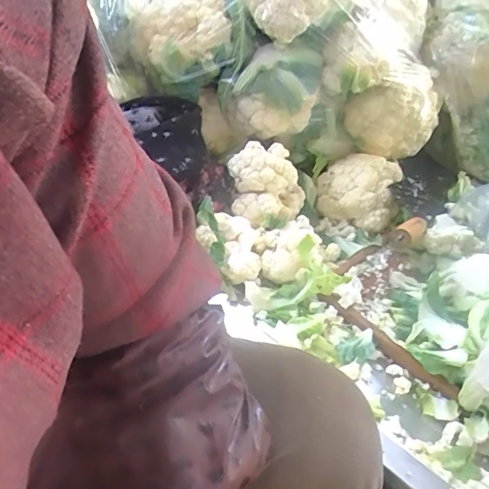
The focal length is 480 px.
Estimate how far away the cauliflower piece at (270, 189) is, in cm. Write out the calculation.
Edges: (256, 141), (256, 227)
Physical size ≈ 12.9 cm
Size in the image = 227 - 141 = 86 px
Distance from the camera = focal length × physical size / size in the image = 480 × 12.9 / 86 = 72.0 cm
